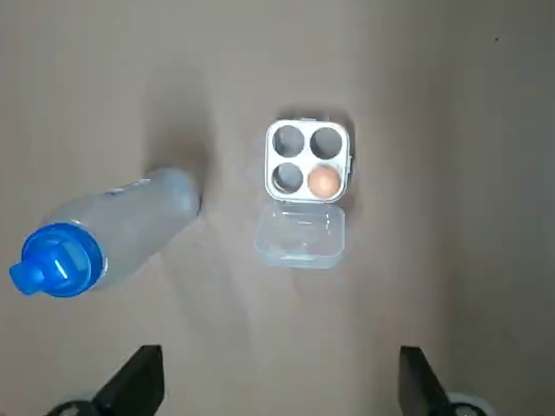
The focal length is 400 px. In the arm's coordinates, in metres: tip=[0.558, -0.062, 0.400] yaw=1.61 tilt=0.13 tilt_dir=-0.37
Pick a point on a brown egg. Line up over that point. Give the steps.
Brown egg: pixel (322, 179)
Spot straight below the gripper: (317, 193)
Offset right in the image ≈ 0.006 m
Offset up in the image ≈ 0.018 m
Image right, in the arm's axes = (cos(yaw), sin(yaw)) = (cos(1.61), sin(1.61)) = (-0.039, 0.999)
Image up, in the arm's axes = (-sin(yaw), cos(yaw)) = (-0.999, -0.039)
Move = offset right × image right + offset up × image up = 0.006 × (-0.039, 0.999) + 0.018 × (-0.999, -0.039) = (-0.018, 0.005) m
Target = tip + move = (0.558, -0.062) + (-0.018, 0.005) = (0.540, -0.057) m
Distance to move = √((-0.018)² + 0.005²) = 0.019 m
Already lined up (within 0.02 m)? 0.019 < 0.02, so yes
